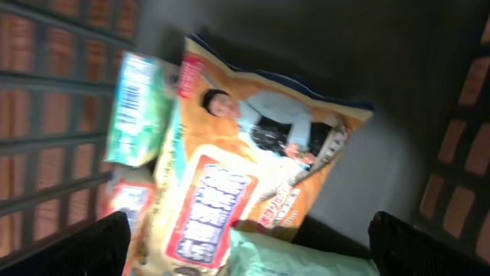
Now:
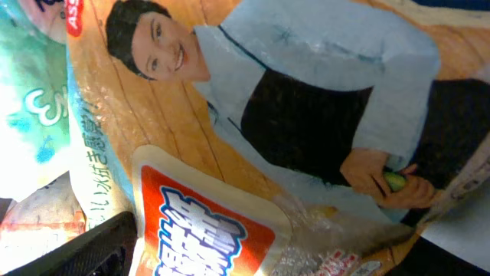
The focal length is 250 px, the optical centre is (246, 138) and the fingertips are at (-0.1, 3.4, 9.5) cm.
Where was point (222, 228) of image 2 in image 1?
[236, 180]
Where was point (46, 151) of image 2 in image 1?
[152, 145]
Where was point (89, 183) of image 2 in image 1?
[165, 164]
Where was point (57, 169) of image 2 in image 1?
[152, 157]
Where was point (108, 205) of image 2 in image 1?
[169, 175]
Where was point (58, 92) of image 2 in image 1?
[164, 120]
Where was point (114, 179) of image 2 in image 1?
[178, 162]
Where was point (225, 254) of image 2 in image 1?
[236, 194]
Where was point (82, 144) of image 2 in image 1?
[170, 144]
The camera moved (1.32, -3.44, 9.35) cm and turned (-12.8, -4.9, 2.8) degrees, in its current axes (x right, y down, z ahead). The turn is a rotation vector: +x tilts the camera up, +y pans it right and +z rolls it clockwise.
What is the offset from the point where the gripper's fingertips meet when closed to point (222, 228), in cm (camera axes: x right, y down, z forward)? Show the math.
In image 1: (236, 180)
Lens distortion: small
With the camera's turn undone = (236, 180) rotated by (12.8, 4.9, -2.8) degrees = (258, 124)
Disparity in y = 124 - 228 = -104 px
Pixels from centre = 124 - 138 = -14 px
Depth = (focal length * move down - pixels from centre * move ahead) / disparity = (250 * (-3.44) - (-14) * 9.35) / (-104) = (-860 - (-130.9)) / (-104) = -729.1 / (-104) = 7.0 cm
Right of the camera = (x - centre x) * depth / focal length = (222 - 246) * 7.0 / 250 = -0.7 cm
Down from the camera = (y - centre y) * depth / focal length = (228 - 138) * 7.0 / 250 = 2.5 cm
Offset = (right, down, depth) - fingertips = (-0.7, 2.5, 7.0) - (-0.1, 3.4, 9.5) = (-0.6, -0.9, -2.5) cm
Would closing now pinch that exact spot? no
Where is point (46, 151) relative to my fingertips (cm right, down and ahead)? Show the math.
In image 1: (152, 145)
Lens distortion: small
With the camera's turn undone = (152, 145) rotated by (12.8, 4.9, -2.8) degrees = (174, 93)
Disparity in x = 174 - 46 = 128 px
Pixels from centre = 174 - 246 = -72 px
Depth = (focal length * move right - pixels from centre * move ahead) / disparity = (250 * 1.32 - (-72) * 9.35) / 128 = (330 - (-673.2)) / 128 = 1003.2 / 128 = 7.8 cm
Right of the camera ~ -6.4 cm
Down from the camera ~ 0.4 cm
Offset = (right, down, depth) - fingertips = (-6.4, 0.4, 7.8) - (-0.1, 3.4, 9.5) = (-6.3, -3.0, -1.7) cm
Would closing now pinch that exact spot? no
